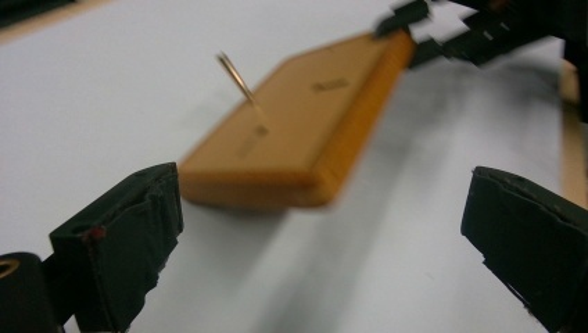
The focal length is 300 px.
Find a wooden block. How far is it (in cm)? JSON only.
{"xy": [305, 131], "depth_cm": 16.5}
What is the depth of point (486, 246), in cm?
8.0
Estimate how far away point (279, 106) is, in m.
0.21
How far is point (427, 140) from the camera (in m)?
0.27
